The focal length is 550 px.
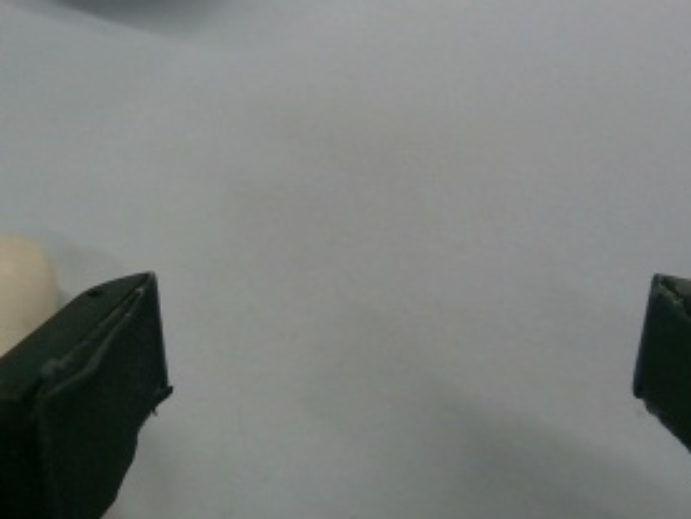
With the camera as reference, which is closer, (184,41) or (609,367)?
(609,367)

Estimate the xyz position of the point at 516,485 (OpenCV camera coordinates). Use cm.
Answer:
(4.1, 5.4, 12.8)

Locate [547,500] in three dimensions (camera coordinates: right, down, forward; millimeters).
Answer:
(47, 57, 126)

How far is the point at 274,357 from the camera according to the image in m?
0.144

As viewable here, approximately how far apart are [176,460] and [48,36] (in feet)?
0.556

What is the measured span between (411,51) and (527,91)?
4.4cm

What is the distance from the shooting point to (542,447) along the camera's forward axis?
0.132 metres

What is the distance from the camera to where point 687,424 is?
0.078m

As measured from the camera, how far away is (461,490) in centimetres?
12.7

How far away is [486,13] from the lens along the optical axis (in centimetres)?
21.1

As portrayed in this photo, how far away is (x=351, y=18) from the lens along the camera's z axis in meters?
0.210

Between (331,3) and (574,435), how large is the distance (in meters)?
0.177

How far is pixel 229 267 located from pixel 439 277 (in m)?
0.060

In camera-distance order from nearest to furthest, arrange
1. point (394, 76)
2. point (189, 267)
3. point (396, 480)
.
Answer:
point (396, 480) < point (189, 267) < point (394, 76)

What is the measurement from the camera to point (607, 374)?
0.459 ft

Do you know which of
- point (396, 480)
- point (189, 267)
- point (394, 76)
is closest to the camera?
point (396, 480)

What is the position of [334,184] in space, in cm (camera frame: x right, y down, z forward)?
(-0.3, -2.3, 17.1)

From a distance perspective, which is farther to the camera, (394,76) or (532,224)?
(394,76)

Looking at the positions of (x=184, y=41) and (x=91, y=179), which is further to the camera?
(x=184, y=41)

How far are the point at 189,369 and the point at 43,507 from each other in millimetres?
81

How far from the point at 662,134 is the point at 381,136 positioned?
93mm

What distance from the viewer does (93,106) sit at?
0.189m

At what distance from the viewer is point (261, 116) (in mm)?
186
